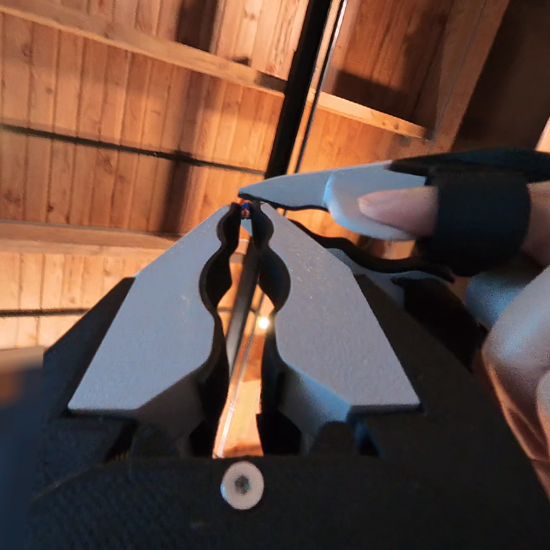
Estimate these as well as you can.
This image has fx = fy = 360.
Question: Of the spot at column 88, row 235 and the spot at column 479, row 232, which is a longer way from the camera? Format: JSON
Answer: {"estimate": "spot at column 88, row 235"}

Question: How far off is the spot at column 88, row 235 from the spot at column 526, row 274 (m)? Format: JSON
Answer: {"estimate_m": 2.53}

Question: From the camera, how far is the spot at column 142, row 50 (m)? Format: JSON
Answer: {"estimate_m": 1.79}

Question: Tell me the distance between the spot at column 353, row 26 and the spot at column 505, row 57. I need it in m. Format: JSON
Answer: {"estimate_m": 1.12}

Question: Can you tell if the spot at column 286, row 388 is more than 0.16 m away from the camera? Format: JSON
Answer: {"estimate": false}

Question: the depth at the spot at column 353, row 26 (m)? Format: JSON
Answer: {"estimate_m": 2.56}

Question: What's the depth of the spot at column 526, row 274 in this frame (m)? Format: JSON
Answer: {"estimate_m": 0.11}

